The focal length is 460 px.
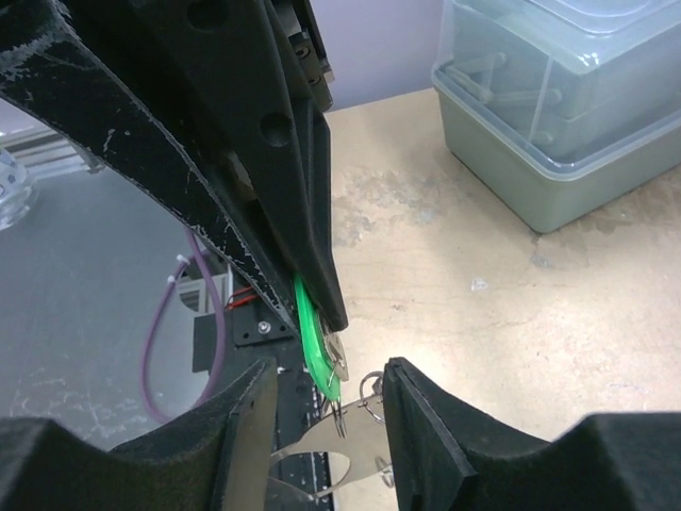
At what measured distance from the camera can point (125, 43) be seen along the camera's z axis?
95 mm

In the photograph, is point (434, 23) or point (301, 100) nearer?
point (301, 100)

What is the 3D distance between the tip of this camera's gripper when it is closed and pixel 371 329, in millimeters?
339

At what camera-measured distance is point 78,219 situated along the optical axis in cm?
64.9

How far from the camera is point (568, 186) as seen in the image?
42.8cm

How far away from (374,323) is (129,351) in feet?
0.899

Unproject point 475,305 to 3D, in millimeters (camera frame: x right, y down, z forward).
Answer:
(138, 51, 475)

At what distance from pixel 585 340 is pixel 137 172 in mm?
438

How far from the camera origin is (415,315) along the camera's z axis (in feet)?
1.578

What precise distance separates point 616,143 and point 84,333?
591 mm

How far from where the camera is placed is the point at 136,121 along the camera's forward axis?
0.102 metres

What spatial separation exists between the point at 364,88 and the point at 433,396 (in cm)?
67.3

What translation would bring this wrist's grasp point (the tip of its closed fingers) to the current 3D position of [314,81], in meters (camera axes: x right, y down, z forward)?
(-0.006, -0.097, 0.011)

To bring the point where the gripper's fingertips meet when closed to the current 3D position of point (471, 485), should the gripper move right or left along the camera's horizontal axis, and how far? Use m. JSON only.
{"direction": "right", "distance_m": 0.019}

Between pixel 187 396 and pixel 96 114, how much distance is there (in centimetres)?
42.1

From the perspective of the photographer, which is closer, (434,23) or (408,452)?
(408,452)

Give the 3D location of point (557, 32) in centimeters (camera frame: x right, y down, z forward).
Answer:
(17.2, -17.7, 36.6)

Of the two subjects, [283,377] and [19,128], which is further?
[19,128]

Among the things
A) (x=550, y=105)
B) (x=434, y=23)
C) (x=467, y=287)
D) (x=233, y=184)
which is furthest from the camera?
(x=434, y=23)

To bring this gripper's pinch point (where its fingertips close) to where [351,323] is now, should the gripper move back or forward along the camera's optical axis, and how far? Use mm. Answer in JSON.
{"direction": "forward", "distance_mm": 343}

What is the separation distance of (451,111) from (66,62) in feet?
1.611

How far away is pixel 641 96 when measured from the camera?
1.274ft

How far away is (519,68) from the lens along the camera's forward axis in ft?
1.320

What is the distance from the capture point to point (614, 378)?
1.344 ft

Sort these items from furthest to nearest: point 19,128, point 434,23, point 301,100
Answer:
point 19,128, point 434,23, point 301,100

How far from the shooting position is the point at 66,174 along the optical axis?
716 millimetres

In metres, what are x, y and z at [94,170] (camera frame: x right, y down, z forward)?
(-0.378, -0.130, 0.705)
